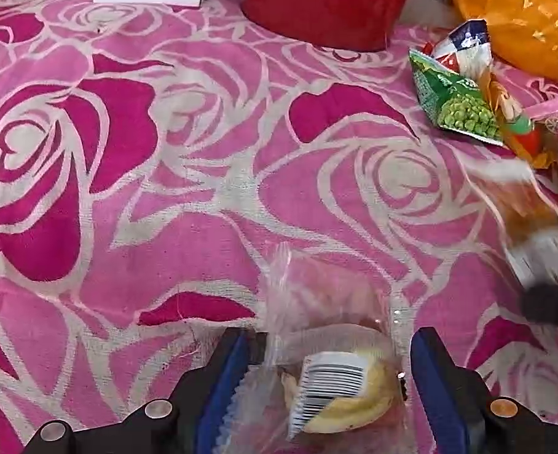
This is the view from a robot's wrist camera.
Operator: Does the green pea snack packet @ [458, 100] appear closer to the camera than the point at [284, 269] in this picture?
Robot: no
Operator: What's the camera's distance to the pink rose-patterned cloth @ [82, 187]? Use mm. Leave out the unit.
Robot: 143
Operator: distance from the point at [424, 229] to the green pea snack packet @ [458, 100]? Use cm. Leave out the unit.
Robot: 9.5
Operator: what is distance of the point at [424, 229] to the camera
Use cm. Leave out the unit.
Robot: 16.5
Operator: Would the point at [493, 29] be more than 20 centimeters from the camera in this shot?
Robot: yes
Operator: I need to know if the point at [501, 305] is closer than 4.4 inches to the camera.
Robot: no
